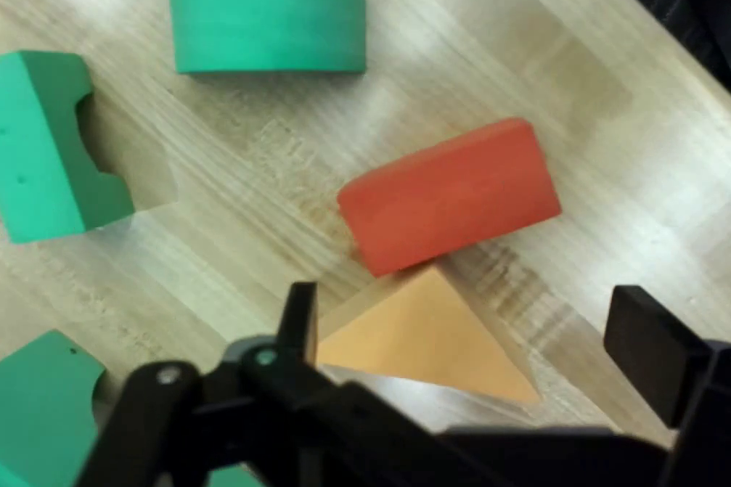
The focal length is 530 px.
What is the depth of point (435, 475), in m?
0.073
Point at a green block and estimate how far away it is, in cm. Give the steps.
Position in the image: (21, 89)
Edges: (9, 53), (71, 234)
Size in pixels = √((71 - 9)² + (234 - 53)²) = 191 px
True size ≈ 7.4 cm
Distance from the camera = focal length × true size / size in pixels = 530 × 7.4 / 191 = 20.5 cm
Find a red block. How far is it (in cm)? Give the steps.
Position in the image: (467, 191)
Edges: (351, 230), (545, 162)
Size in pixels = √((545 - 351)² + (230 - 162)²) = 206 px
True size ≈ 7.5 cm
Distance from the camera = focal length × true size / size in pixels = 530 × 7.5 / 206 = 19.3 cm
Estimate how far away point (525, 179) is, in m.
0.192
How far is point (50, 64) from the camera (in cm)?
22.0
